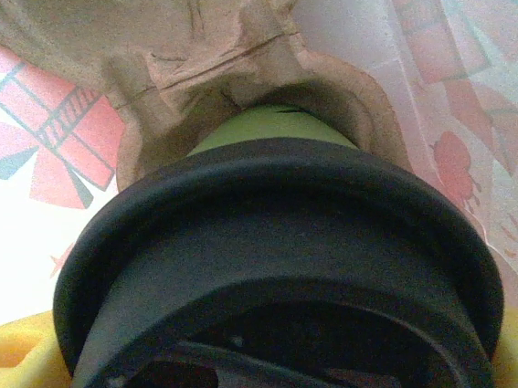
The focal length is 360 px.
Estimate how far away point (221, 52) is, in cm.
11.7
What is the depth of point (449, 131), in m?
0.155
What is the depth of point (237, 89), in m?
0.124
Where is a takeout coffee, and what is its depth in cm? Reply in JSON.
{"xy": [280, 247], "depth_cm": 5.2}
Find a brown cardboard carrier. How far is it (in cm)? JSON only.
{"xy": [217, 75], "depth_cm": 11.8}
